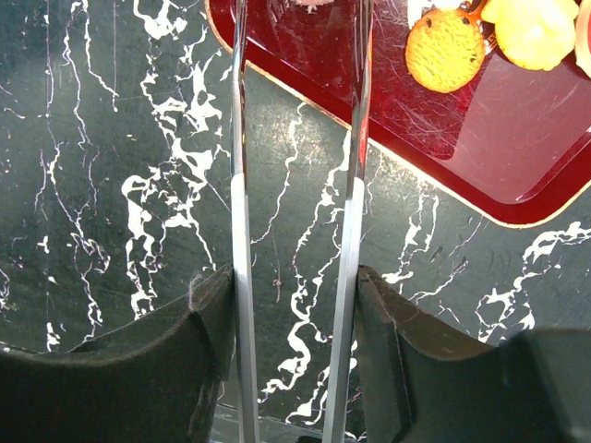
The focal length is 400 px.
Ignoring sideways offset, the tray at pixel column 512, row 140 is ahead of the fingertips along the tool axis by 112 mm.
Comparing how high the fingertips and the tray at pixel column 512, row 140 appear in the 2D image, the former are lower.
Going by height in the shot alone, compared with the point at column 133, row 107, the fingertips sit lower.
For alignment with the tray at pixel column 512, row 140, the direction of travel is right.
